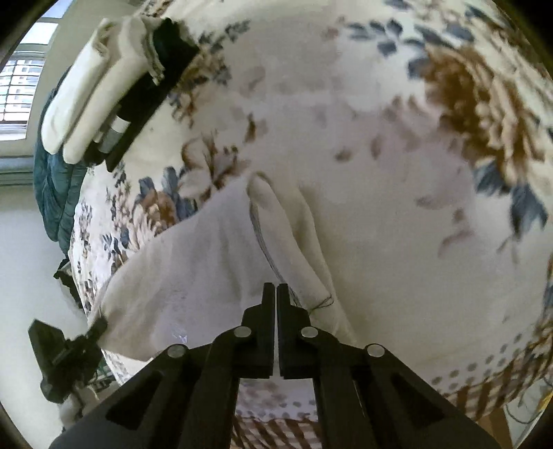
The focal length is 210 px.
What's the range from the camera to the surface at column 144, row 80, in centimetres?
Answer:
20.9
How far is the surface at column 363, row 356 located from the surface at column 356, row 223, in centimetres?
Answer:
10.9
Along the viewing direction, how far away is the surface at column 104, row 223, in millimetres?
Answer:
380
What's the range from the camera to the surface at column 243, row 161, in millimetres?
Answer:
197
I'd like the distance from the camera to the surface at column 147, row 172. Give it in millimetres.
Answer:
280
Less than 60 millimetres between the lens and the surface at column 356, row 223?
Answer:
no
